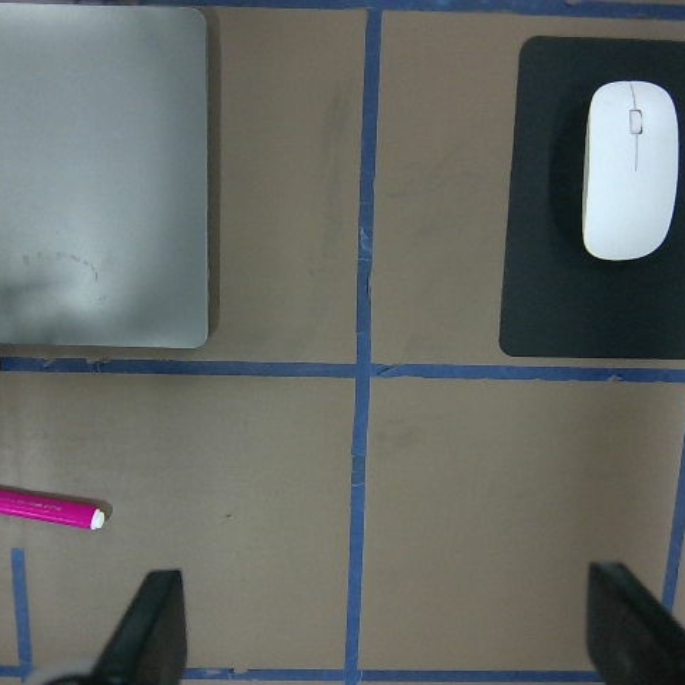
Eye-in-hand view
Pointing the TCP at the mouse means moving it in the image up.
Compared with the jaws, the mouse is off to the right.
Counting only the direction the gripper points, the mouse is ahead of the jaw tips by 27 cm.
